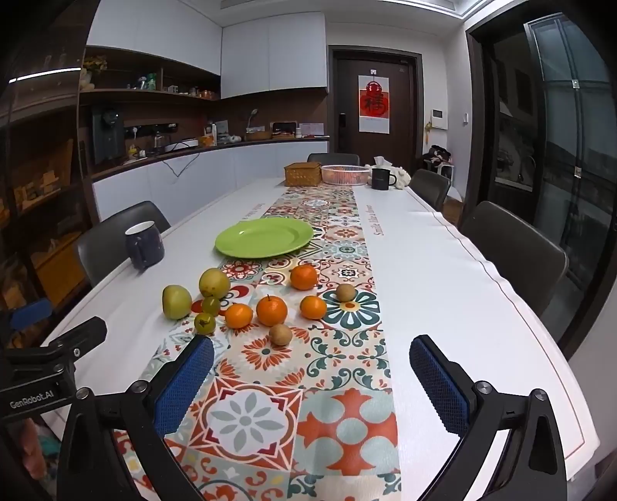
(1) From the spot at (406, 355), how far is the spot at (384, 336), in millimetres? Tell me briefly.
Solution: The Euclidean distance from the spot at (406, 355) to the spot at (384, 336) measures 40 mm.
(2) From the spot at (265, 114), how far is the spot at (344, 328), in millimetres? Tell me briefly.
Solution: The Euclidean distance from the spot at (265, 114) to the spot at (344, 328) measures 2423 mm.
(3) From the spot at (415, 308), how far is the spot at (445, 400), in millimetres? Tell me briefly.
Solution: The Euclidean distance from the spot at (415, 308) to the spot at (445, 400) measures 270 mm.
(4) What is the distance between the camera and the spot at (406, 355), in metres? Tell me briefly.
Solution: The z-distance from the camera to the spot at (406, 355) is 0.247 m.
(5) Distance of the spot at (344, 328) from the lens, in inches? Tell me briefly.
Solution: The depth of the spot at (344, 328) is 11.6 in.
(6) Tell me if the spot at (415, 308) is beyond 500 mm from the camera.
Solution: No.
